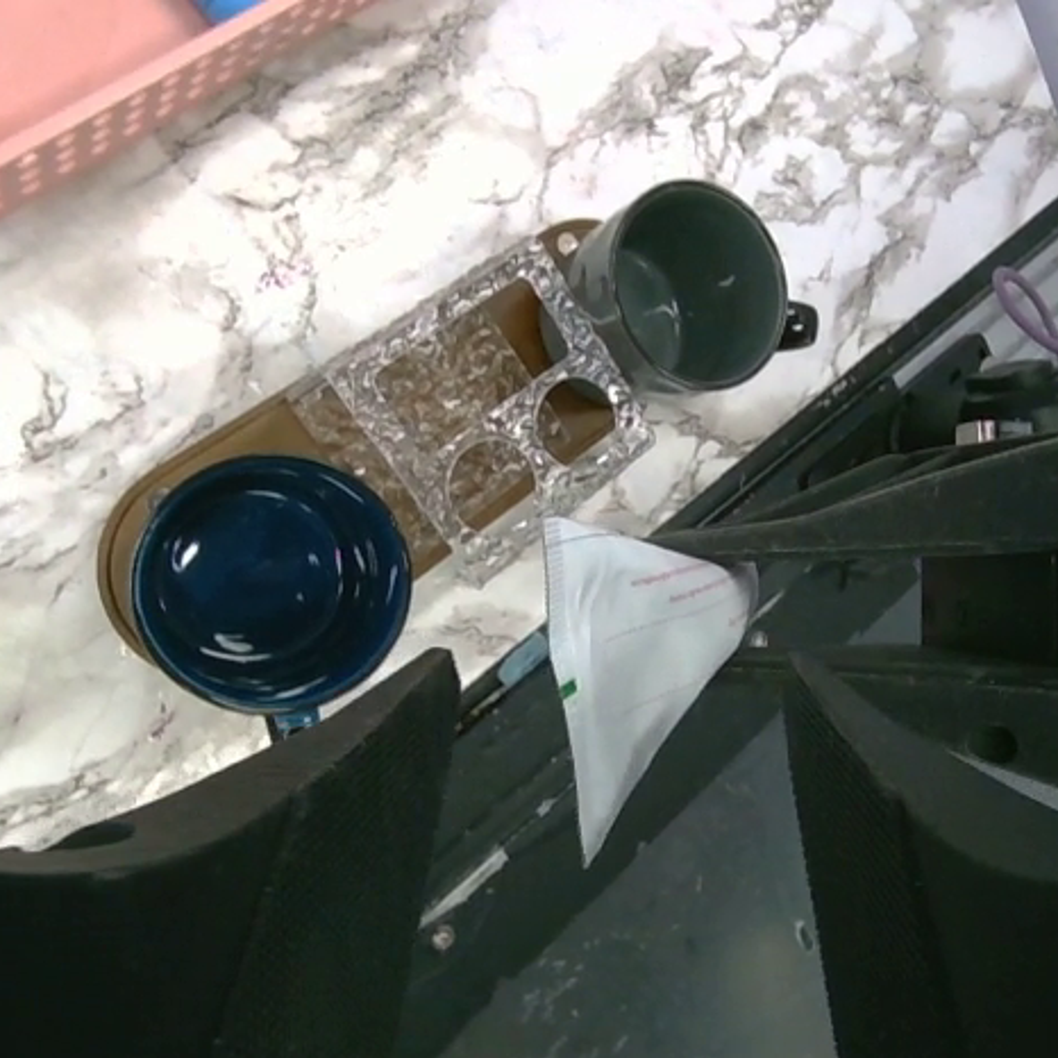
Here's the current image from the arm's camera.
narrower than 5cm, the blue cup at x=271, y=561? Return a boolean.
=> false
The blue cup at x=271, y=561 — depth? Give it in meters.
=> 0.369m.
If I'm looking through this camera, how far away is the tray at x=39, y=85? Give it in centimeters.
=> About 34.8cm.
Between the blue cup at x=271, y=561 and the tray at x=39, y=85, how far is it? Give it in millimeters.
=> 207mm or so.
